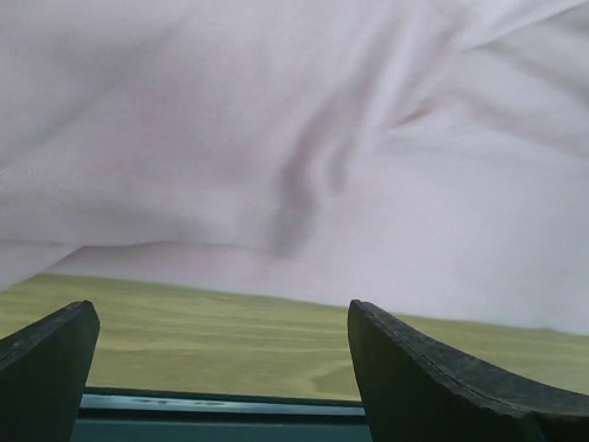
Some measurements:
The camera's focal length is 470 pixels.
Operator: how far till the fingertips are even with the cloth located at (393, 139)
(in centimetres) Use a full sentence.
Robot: The approach depth from the fingertips to the cloth located at (393, 139) is about 10.2 centimetres.
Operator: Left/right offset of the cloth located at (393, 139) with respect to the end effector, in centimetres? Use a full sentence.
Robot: I need to move sideways to line up with the cloth located at (393, 139), and the move is 8.0 centimetres to the right.
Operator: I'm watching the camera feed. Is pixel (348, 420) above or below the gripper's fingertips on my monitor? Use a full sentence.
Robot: Pixel (348, 420) appears below the gripper's fingertips in the shot.
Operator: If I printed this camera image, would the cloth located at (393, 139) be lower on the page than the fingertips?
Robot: No.
